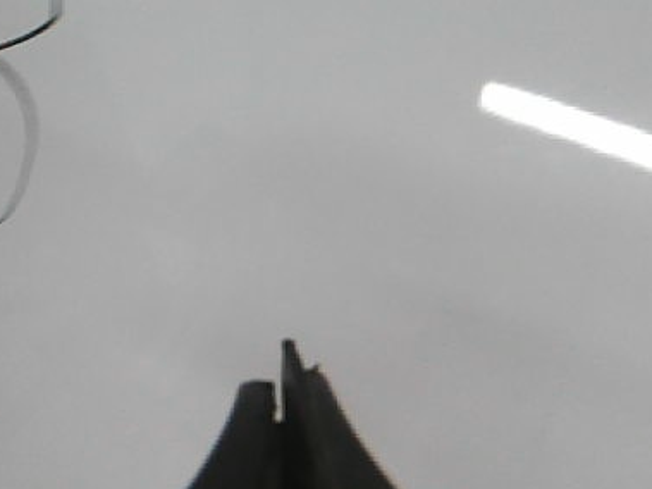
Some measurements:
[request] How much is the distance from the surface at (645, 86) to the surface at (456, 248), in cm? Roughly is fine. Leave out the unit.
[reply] 10
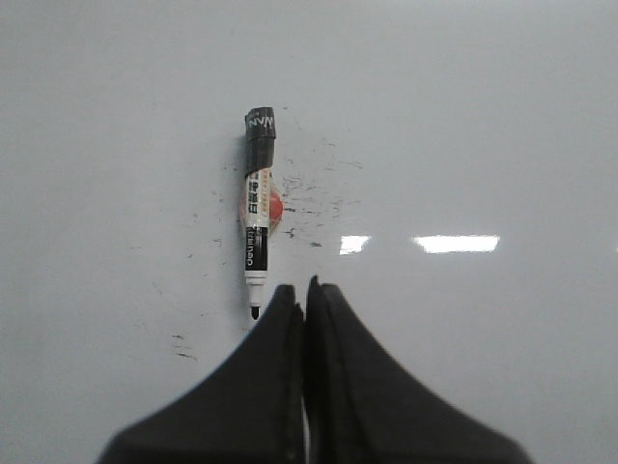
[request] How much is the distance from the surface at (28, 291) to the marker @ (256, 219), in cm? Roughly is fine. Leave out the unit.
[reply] 17
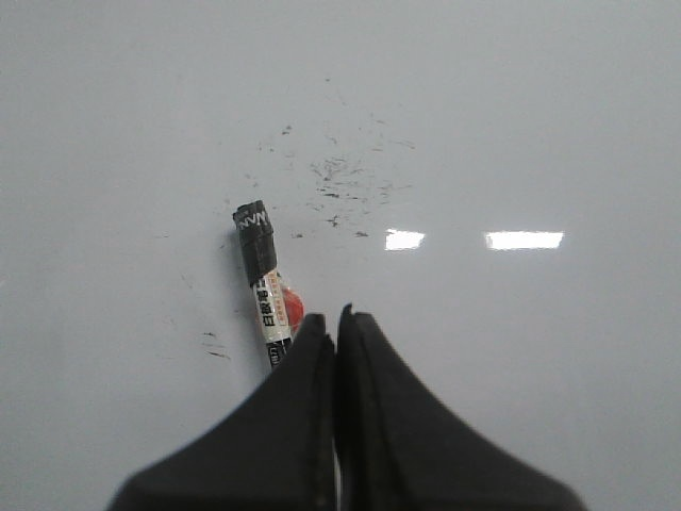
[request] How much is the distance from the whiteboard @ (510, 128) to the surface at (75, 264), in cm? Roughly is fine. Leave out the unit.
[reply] 29
